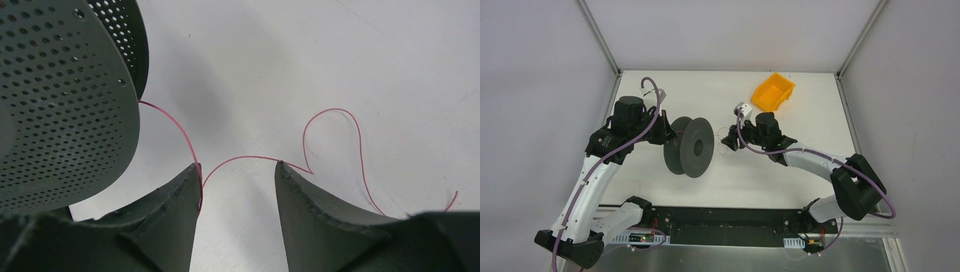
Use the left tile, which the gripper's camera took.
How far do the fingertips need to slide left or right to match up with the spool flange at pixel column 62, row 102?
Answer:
Probably 7.7 centimetres left.
